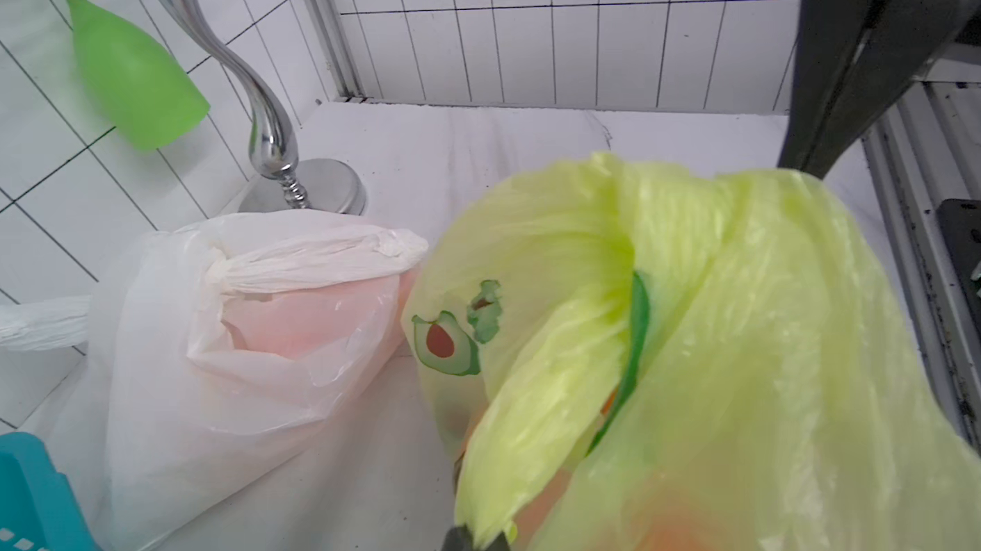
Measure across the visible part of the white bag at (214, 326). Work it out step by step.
Real size ≈ 17.5 cm
Endpoints: (152, 233), (298, 451)
Apparent size = sqrt((298 - 152)^2 + (451 - 233)^2) = 262 px
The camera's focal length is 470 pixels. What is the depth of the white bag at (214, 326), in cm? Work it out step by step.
Distance from the camera = focal length * real size / apparent size = 470 * 17.5 / 262 = 31.4 cm
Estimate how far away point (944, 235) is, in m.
0.38
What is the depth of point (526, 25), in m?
0.61
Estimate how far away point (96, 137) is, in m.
0.46
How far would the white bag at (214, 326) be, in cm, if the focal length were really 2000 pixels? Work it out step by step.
Distance from the camera = focal length * real size / apparent size = 2000 * 17.5 / 262 = 133.6 cm
